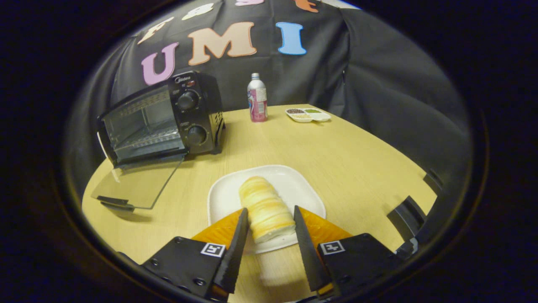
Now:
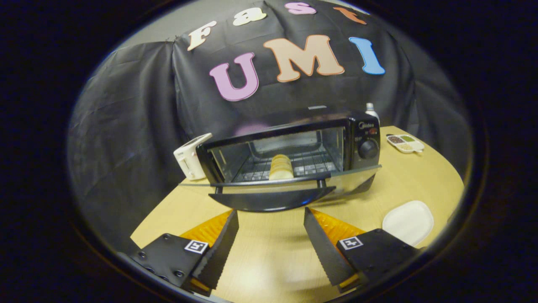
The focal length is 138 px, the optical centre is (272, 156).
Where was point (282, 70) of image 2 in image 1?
[194, 55]
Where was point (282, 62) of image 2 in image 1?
[197, 48]
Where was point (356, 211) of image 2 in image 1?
[198, 173]
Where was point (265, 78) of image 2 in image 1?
[181, 63]
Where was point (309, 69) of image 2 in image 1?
[219, 52]
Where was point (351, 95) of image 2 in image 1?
hidden
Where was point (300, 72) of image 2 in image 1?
[211, 55]
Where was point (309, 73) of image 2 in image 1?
[219, 55]
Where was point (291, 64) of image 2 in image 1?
[204, 49]
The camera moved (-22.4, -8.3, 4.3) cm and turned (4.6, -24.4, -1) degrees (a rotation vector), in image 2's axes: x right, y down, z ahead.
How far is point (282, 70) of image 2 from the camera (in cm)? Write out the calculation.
Same point in image 1: (194, 55)
Lens distortion: too large to triangulate
Depth ≈ 55.9 cm
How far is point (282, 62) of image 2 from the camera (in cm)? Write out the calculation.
Same point in image 1: (197, 48)
Lens distortion: too large to triangulate
Depth ≈ 53.2 cm
